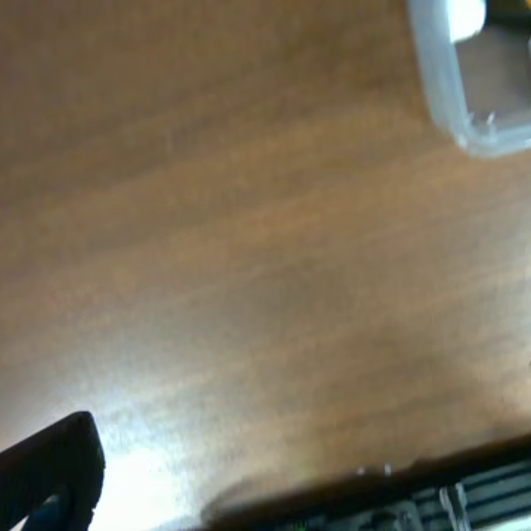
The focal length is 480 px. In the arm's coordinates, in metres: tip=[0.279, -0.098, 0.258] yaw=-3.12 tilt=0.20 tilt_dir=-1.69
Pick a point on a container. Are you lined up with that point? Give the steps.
Container: pixel (478, 80)
Spot straight below the gripper: (326, 219)
Offset right in the picture ≈ 0.106 m
Offset up in the picture ≈ 0.100 m
Picture right, in the arm's axes = (cos(yaw), sin(yaw)) = (cos(-3.12), sin(-3.12)) = (-1.000, -0.022)
Picture up, in the arm's axes = (-sin(yaw), cos(yaw)) = (0.022, -1.000)
Move = offset right × picture right + offset up × picture up = 0.106 × (-1.000, -0.022) + 0.100 × (0.022, -1.000) = (-0.104, -0.102) m
New position = tip + move = (0.279, -0.098) + (-0.104, -0.102) = (0.175, -0.200) m
Length of the move = √((-0.104)² + (-0.102)²) = 0.146 m
Lined up (within 0.02 m)? 0.146 ≥ 0.02, so no
